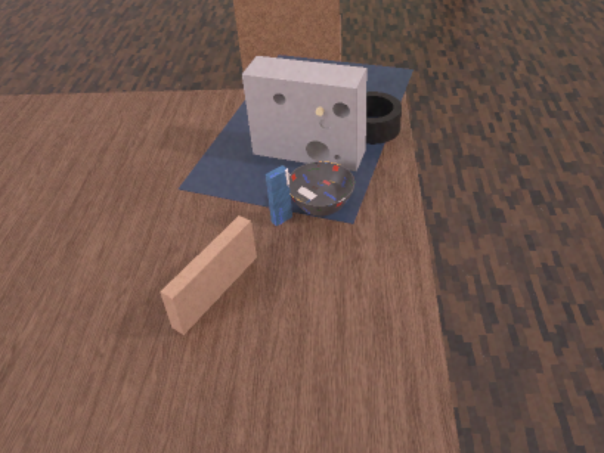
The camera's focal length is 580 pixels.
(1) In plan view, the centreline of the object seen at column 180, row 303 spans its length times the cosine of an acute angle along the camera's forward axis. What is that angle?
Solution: roughly 37°
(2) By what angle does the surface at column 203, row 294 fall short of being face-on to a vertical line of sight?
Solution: roughly 90°
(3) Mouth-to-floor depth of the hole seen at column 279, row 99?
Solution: roughly 25 millimeters
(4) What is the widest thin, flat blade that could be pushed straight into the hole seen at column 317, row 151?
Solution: roughly 44 millimeters
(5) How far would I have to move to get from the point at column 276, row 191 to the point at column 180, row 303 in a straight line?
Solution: roughly 230 millimeters
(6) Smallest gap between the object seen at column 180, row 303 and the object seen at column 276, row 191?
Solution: roughly 69 millimeters
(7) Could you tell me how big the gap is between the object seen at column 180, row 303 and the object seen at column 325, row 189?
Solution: roughly 103 millimeters
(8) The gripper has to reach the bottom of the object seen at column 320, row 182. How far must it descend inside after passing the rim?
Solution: roughly 30 millimeters
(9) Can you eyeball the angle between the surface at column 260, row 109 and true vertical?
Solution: roughly 0°
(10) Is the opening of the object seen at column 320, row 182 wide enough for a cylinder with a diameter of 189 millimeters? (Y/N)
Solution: N
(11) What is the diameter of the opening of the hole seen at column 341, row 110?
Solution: roughly 29 millimeters
